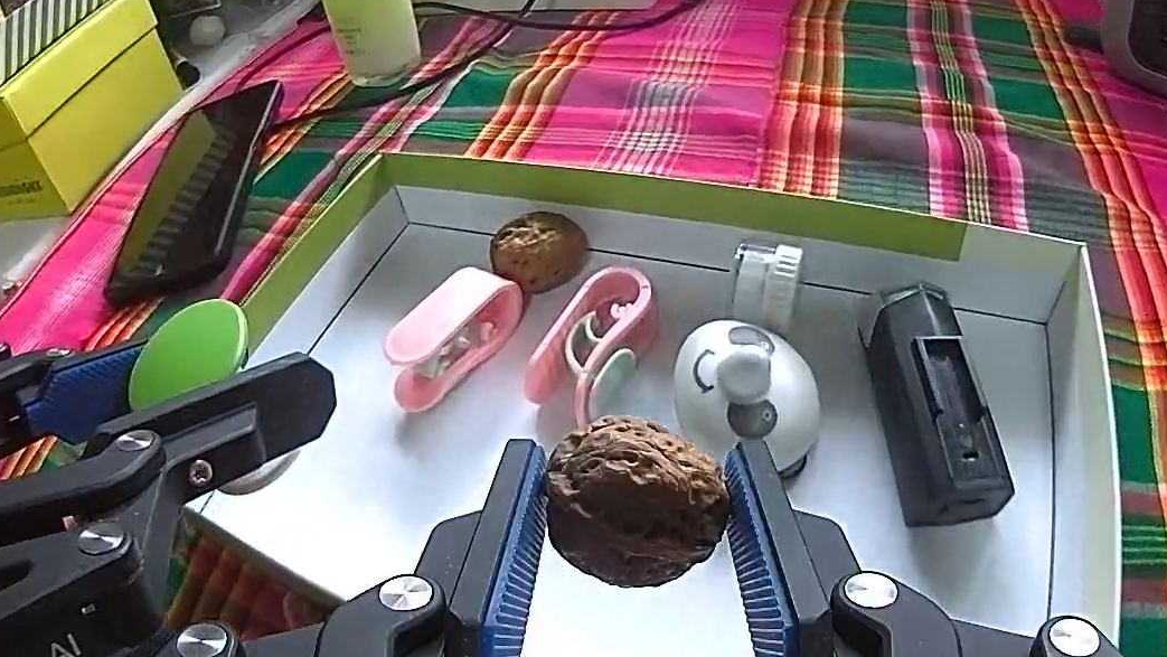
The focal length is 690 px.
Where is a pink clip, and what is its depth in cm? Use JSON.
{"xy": [454, 337], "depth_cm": 19.0}
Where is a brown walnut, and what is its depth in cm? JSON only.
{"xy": [638, 516], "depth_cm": 10.2}
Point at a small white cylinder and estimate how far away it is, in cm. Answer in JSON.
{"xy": [770, 273], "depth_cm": 18.4}
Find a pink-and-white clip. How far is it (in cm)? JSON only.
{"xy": [596, 347], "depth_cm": 18.5}
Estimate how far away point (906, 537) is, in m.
0.152
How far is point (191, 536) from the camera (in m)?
0.173
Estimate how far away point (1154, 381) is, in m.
0.169
